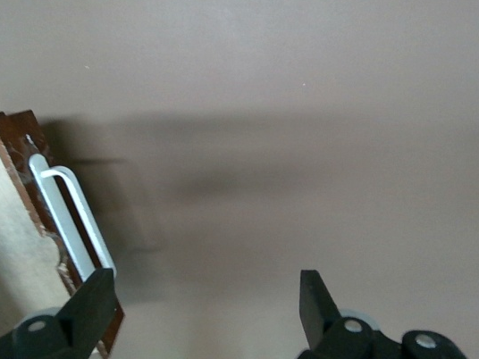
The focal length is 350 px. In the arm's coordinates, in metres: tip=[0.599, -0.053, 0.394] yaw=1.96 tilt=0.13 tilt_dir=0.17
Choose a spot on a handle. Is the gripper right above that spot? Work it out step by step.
Handle: pixel (45, 173)
Where the gripper would land: (227, 110)
Offset right in the picture ≈ -0.214 m
Offset up in the picture ≈ -0.046 m
Picture right, in the arm's axes = (cos(yaw), sin(yaw)) = (cos(1.96), sin(1.96)) = (-0.379, 0.925)
Picture up, in the arm's axes = (-sin(yaw), cos(yaw)) = (-0.925, -0.379)
Move = offset right · picture right + offset up · picture up = -0.214 · (-0.379, 0.925) + (-0.046) · (-0.925, -0.379) = (0.124, -0.181) m
New position = tip + move = (0.599, -0.053) + (0.124, -0.181) = (0.723, -0.234) m
Distance to move = √(0.124² + (-0.181)²) = 0.219 m
Lined up (within 0.02 m)? 0.219 ≥ 0.02, so no
